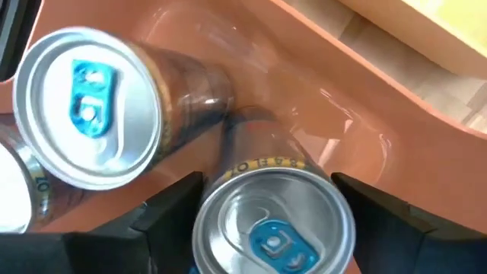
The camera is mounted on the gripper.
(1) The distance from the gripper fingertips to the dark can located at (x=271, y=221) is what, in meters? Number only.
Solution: 0.036
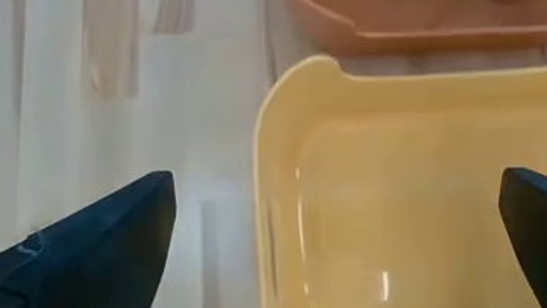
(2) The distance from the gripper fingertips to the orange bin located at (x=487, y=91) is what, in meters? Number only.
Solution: 0.247
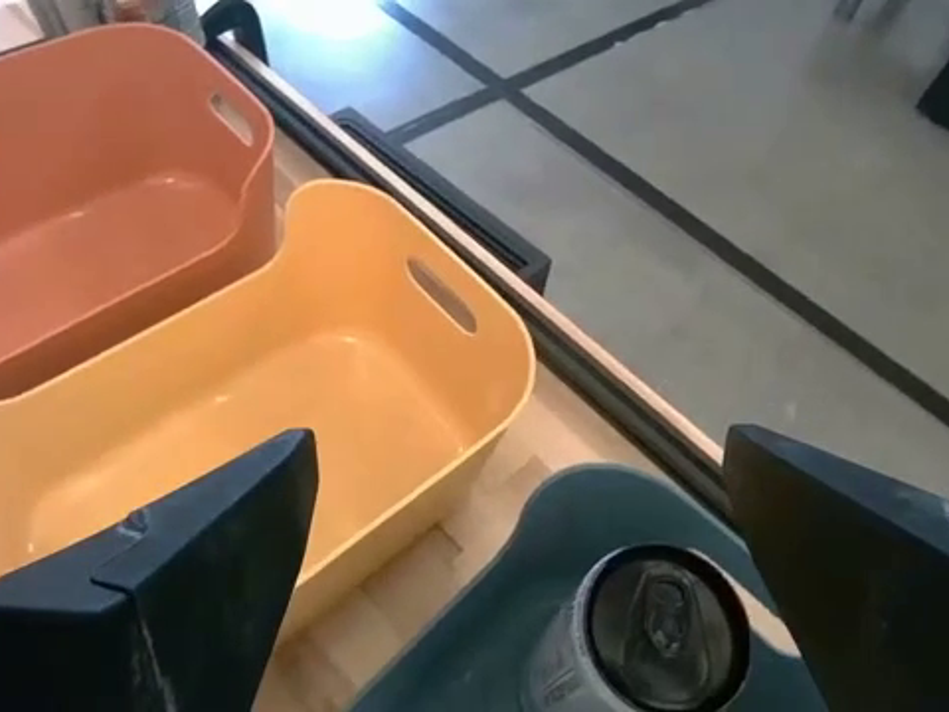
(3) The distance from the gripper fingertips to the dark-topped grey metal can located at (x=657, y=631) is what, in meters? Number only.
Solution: 0.124
